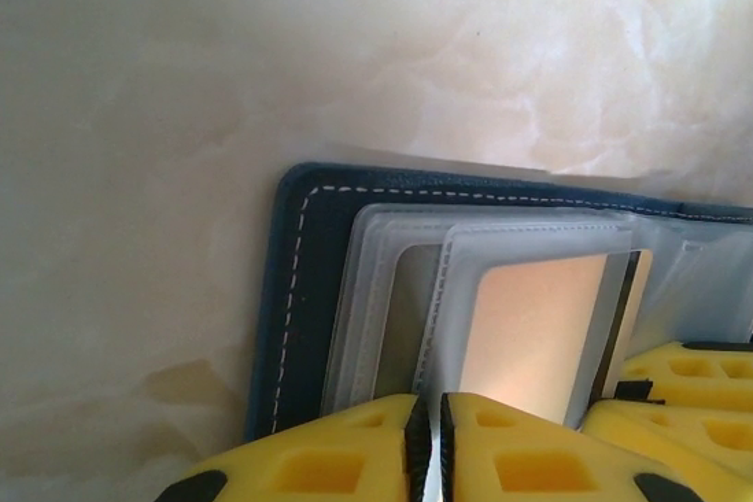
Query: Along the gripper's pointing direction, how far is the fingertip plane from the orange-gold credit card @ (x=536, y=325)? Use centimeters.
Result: 1.6 centimeters
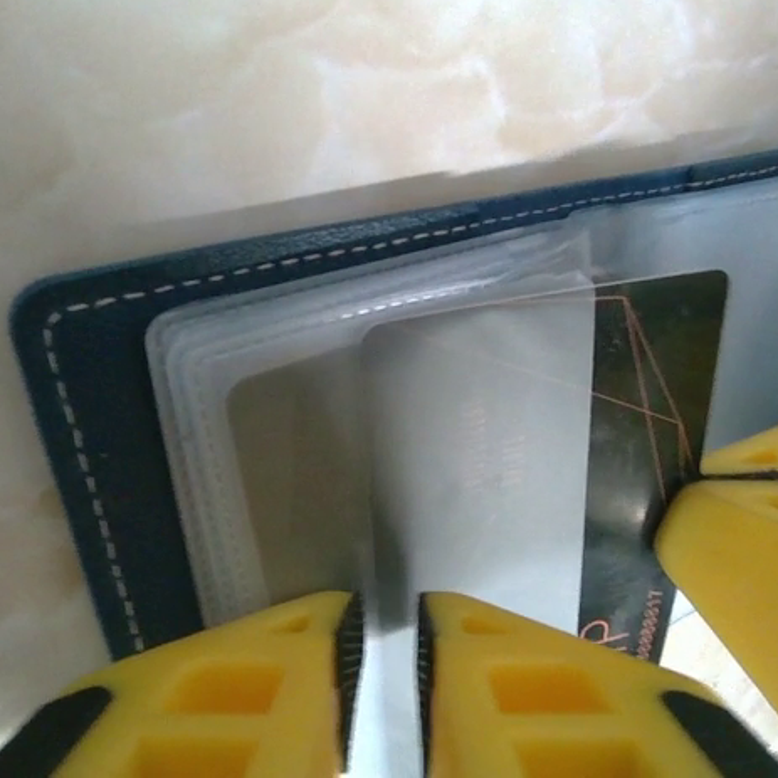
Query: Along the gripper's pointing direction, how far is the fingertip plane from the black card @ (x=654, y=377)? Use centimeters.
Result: 1.9 centimeters
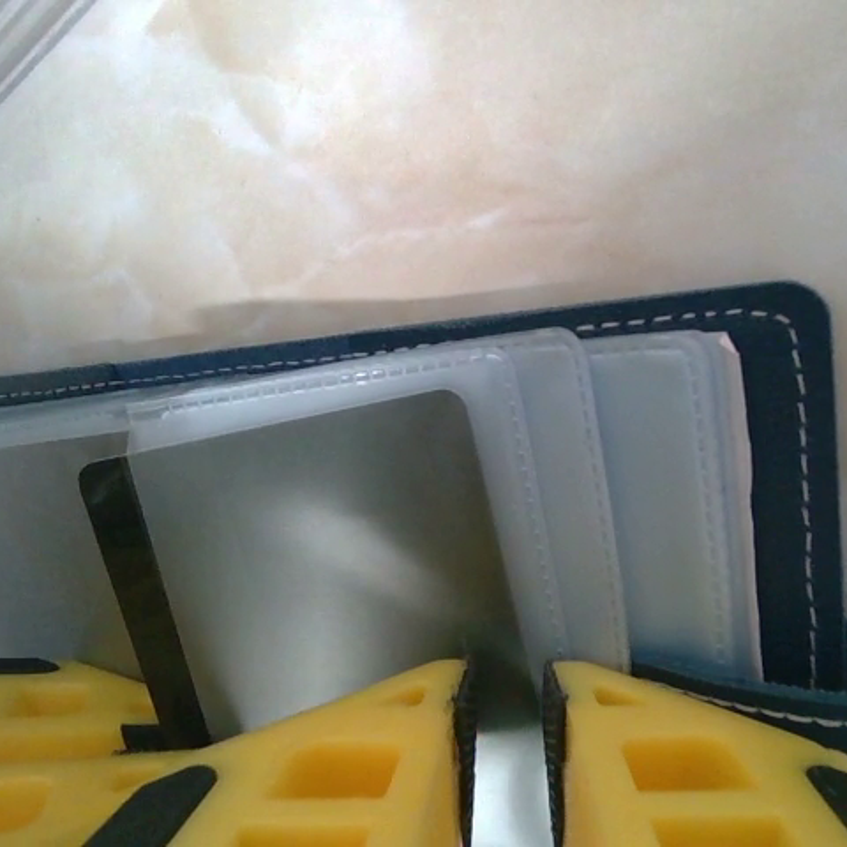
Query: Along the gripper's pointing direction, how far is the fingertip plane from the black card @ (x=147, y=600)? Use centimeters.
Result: 2.0 centimeters
